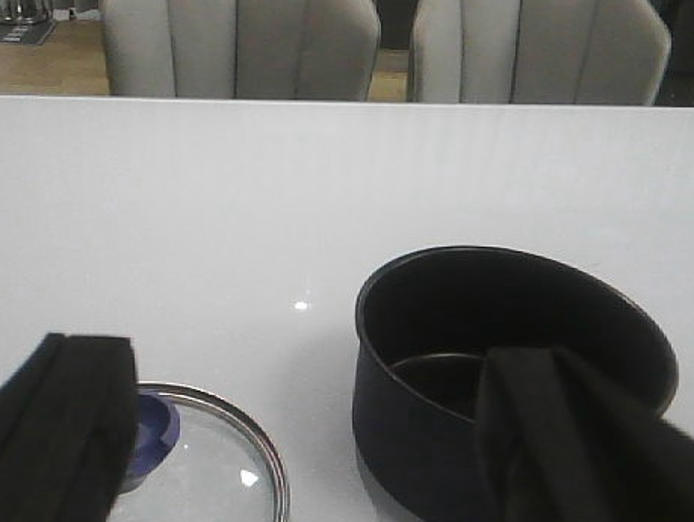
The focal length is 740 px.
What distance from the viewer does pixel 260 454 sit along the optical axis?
43.2cm

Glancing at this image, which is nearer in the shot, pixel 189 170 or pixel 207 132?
pixel 189 170

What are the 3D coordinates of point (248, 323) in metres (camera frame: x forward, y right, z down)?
(0.534, -0.071, 0.045)

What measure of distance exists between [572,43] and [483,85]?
17.9 cm

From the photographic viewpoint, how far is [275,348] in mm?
512

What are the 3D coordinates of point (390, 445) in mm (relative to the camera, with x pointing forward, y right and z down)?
(390, 22, 94)

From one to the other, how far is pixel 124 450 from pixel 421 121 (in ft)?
2.723

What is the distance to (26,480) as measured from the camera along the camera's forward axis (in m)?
0.080

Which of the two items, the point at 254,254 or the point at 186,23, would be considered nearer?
the point at 254,254

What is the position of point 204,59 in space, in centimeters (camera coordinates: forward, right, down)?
(133.8, -26.2, -37.0)

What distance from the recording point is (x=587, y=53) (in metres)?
1.391

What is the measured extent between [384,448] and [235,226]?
0.310m

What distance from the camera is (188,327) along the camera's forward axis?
20.68 inches

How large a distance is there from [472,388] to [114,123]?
52.4 cm

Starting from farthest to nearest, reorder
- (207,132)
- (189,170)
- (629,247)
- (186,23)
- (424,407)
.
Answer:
1. (186,23)
2. (207,132)
3. (189,170)
4. (629,247)
5. (424,407)

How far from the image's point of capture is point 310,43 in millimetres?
1326

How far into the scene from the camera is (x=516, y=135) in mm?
889

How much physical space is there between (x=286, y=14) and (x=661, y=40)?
66.7 centimetres

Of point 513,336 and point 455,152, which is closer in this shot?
point 513,336

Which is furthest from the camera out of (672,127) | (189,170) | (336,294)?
(672,127)

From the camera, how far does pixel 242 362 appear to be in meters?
0.497

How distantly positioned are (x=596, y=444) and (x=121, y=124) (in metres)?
0.796

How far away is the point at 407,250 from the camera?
0.644 m
